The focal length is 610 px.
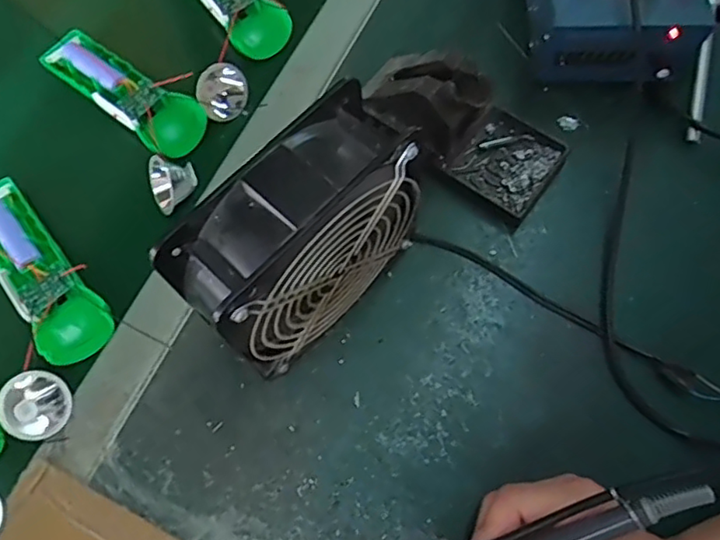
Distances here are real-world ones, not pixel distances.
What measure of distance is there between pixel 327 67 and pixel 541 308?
0.24 metres

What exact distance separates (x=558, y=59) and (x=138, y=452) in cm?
39.1

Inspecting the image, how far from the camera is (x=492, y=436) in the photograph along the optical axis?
0.39m

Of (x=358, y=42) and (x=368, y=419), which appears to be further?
(x=358, y=42)

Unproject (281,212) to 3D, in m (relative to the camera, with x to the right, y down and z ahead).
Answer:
(-0.038, -0.028, 0.293)

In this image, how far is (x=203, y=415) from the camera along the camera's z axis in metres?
0.40

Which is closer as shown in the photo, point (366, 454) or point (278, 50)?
point (366, 454)

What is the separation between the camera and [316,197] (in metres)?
0.30

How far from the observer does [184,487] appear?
389 millimetres

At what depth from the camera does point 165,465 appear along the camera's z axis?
39.4 cm

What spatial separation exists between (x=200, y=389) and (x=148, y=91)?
0.23m

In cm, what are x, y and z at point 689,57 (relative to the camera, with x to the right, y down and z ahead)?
(20.7, -13.4, 38.3)

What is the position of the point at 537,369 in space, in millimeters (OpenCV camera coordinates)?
(117, 66, 399)

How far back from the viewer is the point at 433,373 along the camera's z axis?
40.7 cm

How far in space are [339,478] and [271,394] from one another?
7.0cm

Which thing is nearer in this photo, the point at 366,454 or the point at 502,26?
the point at 366,454

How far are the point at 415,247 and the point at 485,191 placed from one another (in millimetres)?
65

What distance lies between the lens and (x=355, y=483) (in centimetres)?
38.4

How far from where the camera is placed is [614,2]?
1.256 ft

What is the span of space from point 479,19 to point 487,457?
1.093ft

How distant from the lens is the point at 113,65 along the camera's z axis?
481mm

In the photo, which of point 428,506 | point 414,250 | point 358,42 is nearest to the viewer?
point 428,506

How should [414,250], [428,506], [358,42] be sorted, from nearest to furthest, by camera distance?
[428,506] < [414,250] < [358,42]
